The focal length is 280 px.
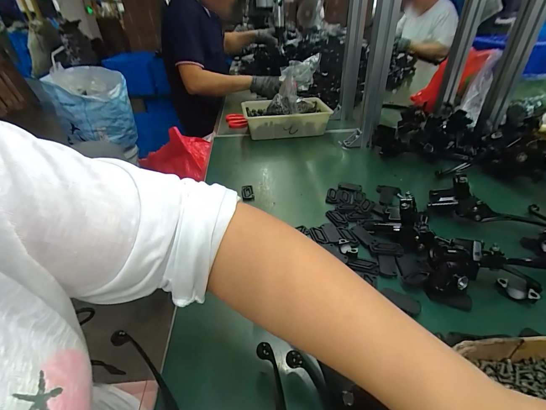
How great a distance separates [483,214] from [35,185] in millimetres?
576

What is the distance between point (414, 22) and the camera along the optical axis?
163.2 cm

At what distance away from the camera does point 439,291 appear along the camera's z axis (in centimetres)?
35.5

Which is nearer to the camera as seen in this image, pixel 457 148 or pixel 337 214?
pixel 337 214

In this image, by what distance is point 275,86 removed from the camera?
112.0 cm

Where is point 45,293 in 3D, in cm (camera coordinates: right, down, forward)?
(-13.9, 5.5, 17.3)

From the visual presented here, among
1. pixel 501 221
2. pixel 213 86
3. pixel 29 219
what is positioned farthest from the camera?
pixel 213 86

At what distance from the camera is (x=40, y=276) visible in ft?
0.540

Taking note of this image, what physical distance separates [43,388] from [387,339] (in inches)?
7.70

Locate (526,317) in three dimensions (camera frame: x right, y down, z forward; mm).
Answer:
(327, 145, 363)

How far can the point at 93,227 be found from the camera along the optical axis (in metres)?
0.173

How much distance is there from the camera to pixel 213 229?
210 millimetres

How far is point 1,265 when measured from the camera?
15.1 centimetres

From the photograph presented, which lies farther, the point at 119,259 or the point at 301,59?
the point at 301,59

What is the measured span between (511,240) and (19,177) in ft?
2.024

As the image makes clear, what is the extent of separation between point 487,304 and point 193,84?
1.133 metres

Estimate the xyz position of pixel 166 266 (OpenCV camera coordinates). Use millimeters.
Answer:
(-78, 45, 207)

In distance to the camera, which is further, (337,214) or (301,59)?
(301,59)

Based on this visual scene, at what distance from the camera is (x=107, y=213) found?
0.587 feet

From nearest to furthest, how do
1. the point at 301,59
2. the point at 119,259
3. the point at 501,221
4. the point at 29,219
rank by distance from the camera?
1. the point at 29,219
2. the point at 119,259
3. the point at 501,221
4. the point at 301,59

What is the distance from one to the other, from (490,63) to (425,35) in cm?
107.8

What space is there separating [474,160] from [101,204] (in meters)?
0.720

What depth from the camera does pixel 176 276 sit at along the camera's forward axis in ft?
0.689
